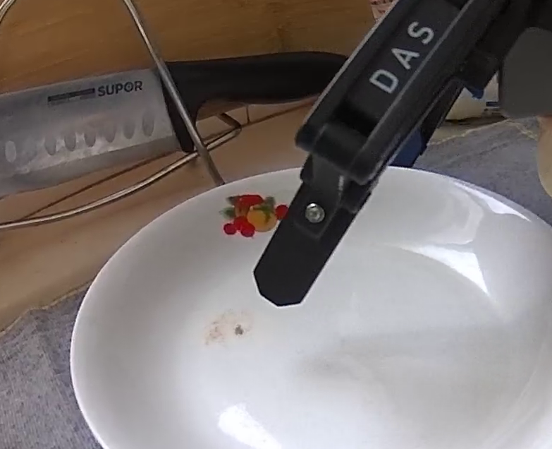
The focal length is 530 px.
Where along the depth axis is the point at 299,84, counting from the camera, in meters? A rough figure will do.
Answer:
0.28 m
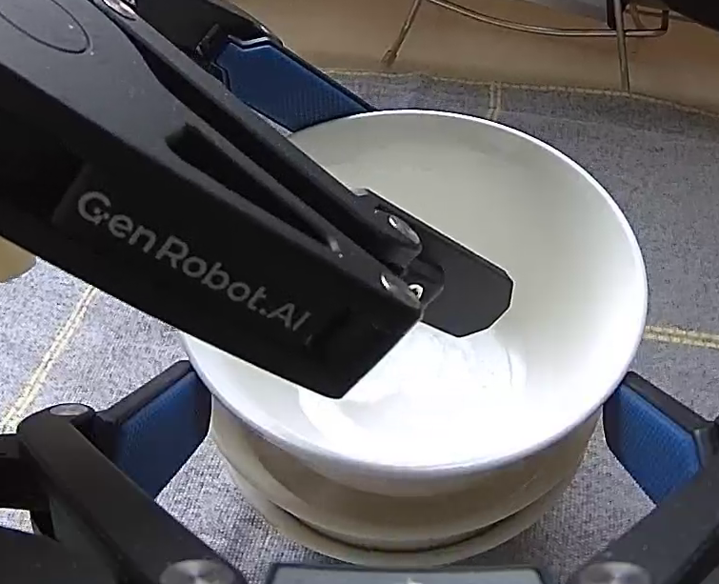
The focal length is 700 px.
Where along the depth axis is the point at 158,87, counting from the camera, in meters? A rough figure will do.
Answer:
0.09 m
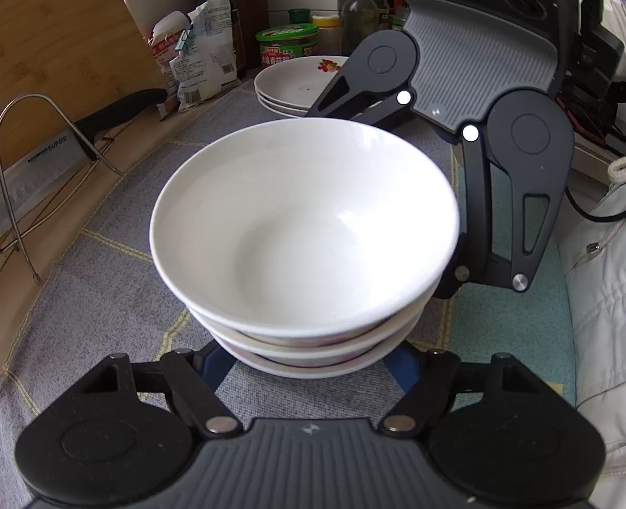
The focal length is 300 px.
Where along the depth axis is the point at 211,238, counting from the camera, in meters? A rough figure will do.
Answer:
0.12 m
